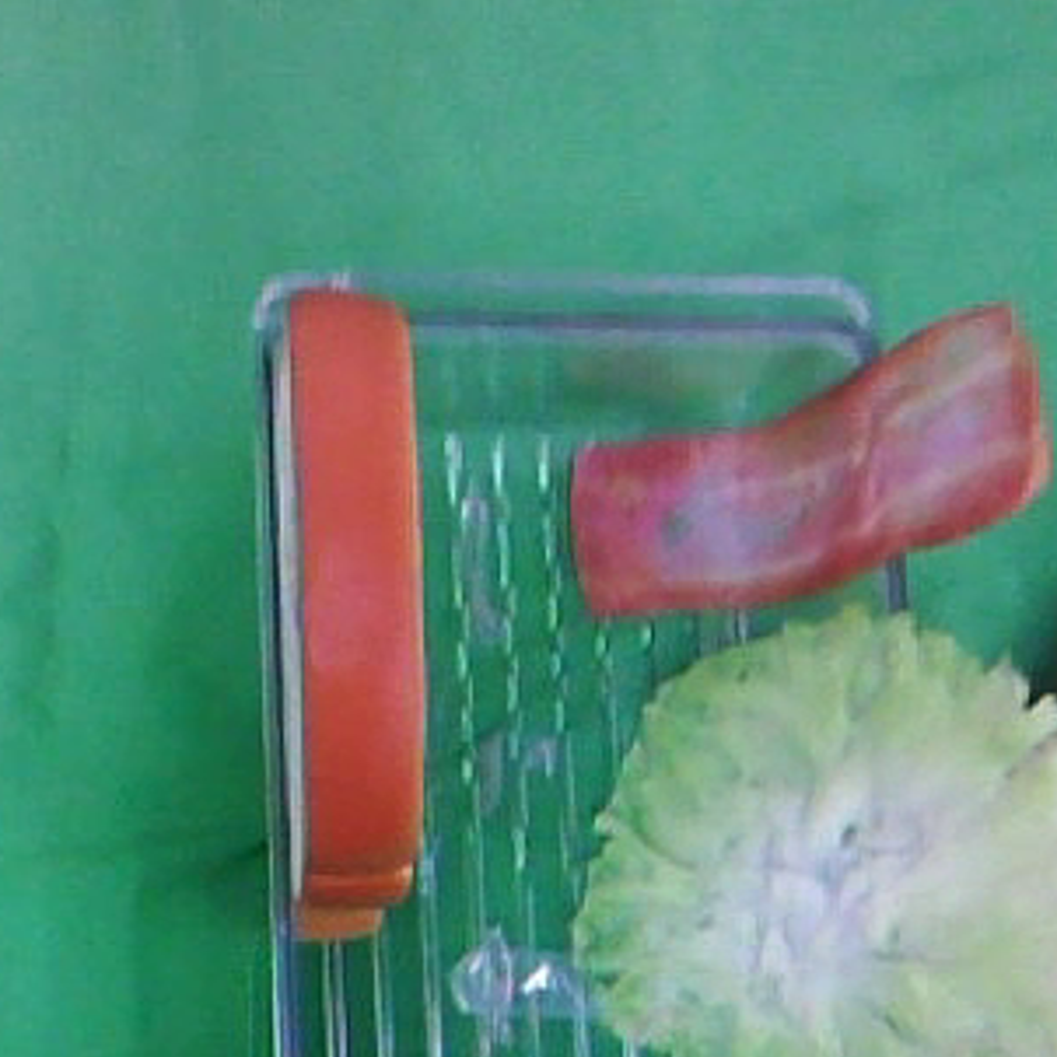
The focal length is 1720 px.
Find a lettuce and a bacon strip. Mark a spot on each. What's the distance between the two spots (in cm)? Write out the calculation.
Lettuce: pixel (848, 876), depth ~ 35.9 cm
Bacon strip: pixel (918, 449), depth ~ 35.1 cm
Gap in the image plane ~ 8.8 cm
Depth gap = 35.9 - 35.1 = 0.8 cm
Distance = sqrt(gap in the image plane**2 + depth gap**2) = sqrt(8.8**2 + 0.8**2) = 8.8 cm
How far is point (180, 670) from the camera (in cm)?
38.5
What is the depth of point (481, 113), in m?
0.420
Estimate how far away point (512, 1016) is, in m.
0.382
